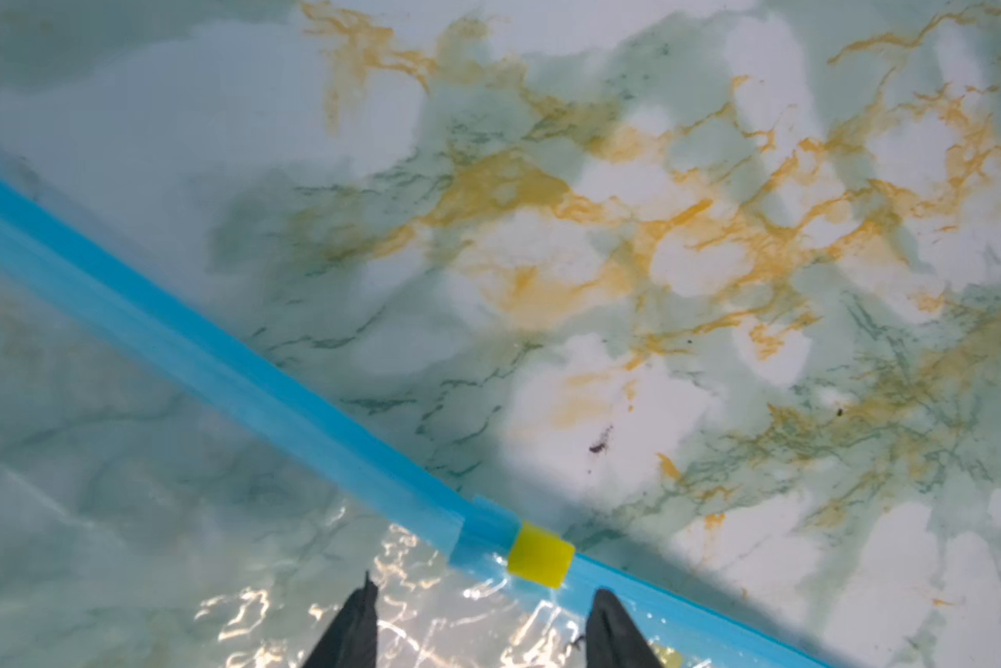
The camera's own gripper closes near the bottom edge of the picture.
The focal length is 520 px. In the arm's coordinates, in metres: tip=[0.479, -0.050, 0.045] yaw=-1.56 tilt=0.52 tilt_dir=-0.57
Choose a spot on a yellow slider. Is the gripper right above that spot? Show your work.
Yellow slider: pixel (541, 554)
Going straight down, the gripper lands at: (436, 545)
Gap right in the picture ≈ 0.023 m
Gap up in the picture ≈ -0.002 m
Picture right, in the arm's axes = (cos(yaw), sin(yaw)) = (cos(-1.56), sin(-1.56)) = (0.011, -1.000)
Picture up, in the arm's axes = (-sin(yaw), cos(yaw)) = (1.000, 0.011)
Move = gap right × picture right + gap up × picture up = 0.023 × (0.011, -1.000) + (-0.002) × (1.000, 0.011) = (-0.002, -0.023) m
Target = tip + move = (0.479, -0.050) + (-0.002, -0.023) = (0.477, -0.073) m
Distance to move = √((-0.002)² + (-0.023)²) = 0.023 m
Lined up (within 0.02 m)? 0.023 ≥ 0.02, so no
